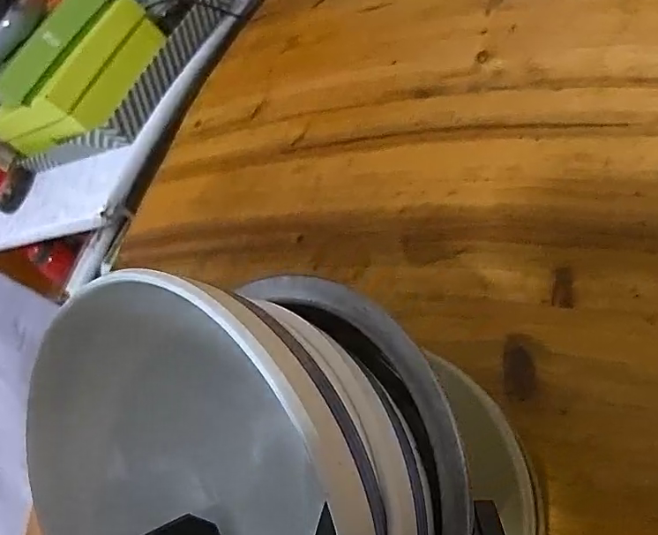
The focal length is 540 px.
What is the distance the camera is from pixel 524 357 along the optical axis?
200 mm

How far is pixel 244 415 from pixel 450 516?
67 mm

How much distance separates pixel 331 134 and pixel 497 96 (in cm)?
10.7

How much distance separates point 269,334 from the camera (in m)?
0.098

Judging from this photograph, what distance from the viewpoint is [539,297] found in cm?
21.0

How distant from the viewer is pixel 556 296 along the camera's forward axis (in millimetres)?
206

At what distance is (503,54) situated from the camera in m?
0.297

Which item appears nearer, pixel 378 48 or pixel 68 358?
pixel 68 358

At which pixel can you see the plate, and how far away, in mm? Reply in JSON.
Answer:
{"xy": [497, 450], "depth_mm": 156}

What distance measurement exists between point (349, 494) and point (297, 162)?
0.916 feet

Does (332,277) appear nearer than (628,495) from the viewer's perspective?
No

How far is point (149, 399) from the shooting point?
0.473ft

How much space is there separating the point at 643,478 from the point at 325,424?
134mm

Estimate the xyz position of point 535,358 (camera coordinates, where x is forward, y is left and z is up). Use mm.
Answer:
(197, -80, -34)

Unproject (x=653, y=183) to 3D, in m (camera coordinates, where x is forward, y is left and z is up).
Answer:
(0.206, -0.139, 0.043)

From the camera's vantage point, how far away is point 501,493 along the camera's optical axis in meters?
0.147

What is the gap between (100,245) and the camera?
970 mm

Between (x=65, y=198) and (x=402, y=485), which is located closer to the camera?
(x=402, y=485)
